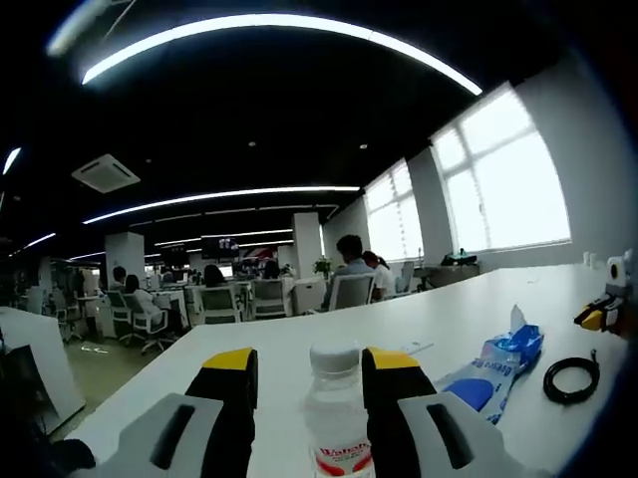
Which sits closer to the camera, pixel <436, 193> or pixel <349, 227>, in this frame? pixel <436, 193>
Not the pixel distance, the real one: how far is pixel <363, 285> from pixel <436, 193> in cm? Digits only. 205
Is pixel <361, 229> more in the foreground than pixel <363, 285>? Answer yes or no. no
i need the depth for pixel <379, 230>
(in cm) Digits only. 466
At what distance from the camera does pixel <254, 297> appear in cm? Digits only. 303
